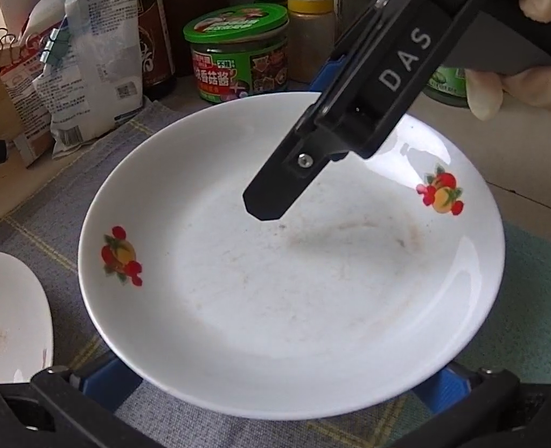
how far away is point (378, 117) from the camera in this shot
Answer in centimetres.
10.3 centimetres or so.
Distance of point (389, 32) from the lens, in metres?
Around 0.096 metres.
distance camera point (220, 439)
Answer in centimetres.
16.4 centimetres.
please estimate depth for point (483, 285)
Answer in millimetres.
I'd estimate 117 millimetres.
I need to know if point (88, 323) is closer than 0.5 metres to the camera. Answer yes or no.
yes
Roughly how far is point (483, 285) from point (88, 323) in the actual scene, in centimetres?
approx 20.4 centimetres
